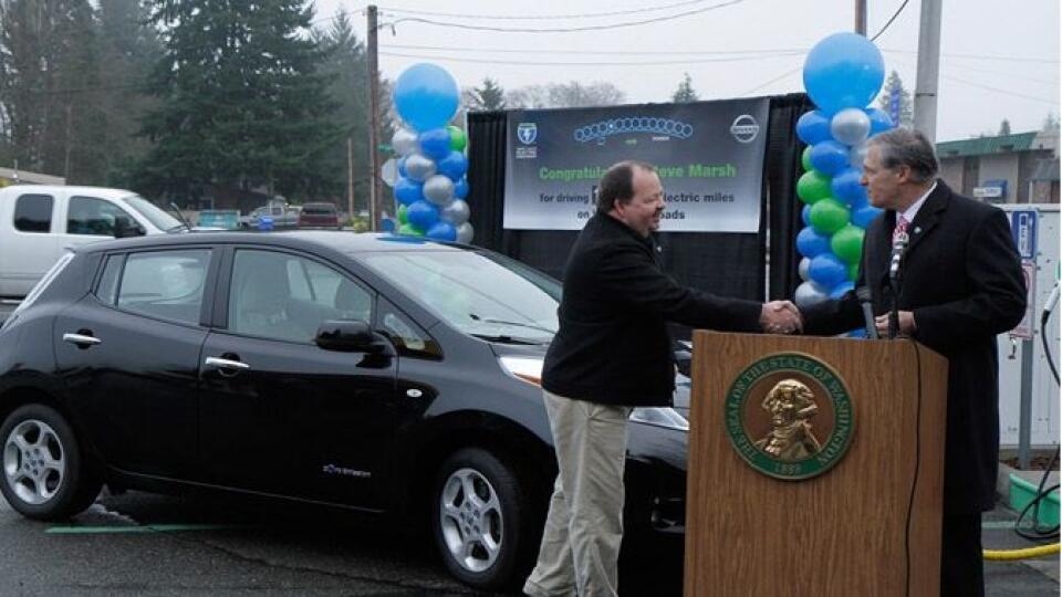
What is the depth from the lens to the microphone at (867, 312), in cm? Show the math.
Edge pixels: (862, 286), (873, 339)
Actual size parallel to the image plane: about 15.9 cm
Size in the image = sqrt((873 - 862)^2 + (339 - 286)^2) = 54 px
Focal length: about 1190 px
Distance from the camera = focal length * actual size / size in the image = 1190 * 15.9 / 54 = 350.4 cm
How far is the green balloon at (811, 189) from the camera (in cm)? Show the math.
Edge pixels: (796, 187), (830, 187)
Actual size parallel to the image plane: about 29.4 cm
Size in the image = 830 - 796 = 34 px
Distance from the camera = focal length * actual size / size in the image = 1190 * 29.4 / 34 = 1029.0 cm
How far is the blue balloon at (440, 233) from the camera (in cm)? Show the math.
Edge pixels: (426, 232), (456, 236)
Actual size parallel to the image plane: about 33.1 cm
Size in the image = sqrt((456 - 426)^2 + (236 - 232)^2) = 30 px
Distance from the camera = focal length * actual size / size in the image = 1190 * 33.1 / 30 = 1313.0 cm
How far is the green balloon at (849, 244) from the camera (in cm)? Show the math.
Edge pixels: (848, 225), (848, 263)
Actual size parallel to the image plane: about 31.9 cm
Size in the image = 263 - 225 = 38 px
Distance from the camera = focal length * actual size / size in the image = 1190 * 31.9 / 38 = 999.0 cm
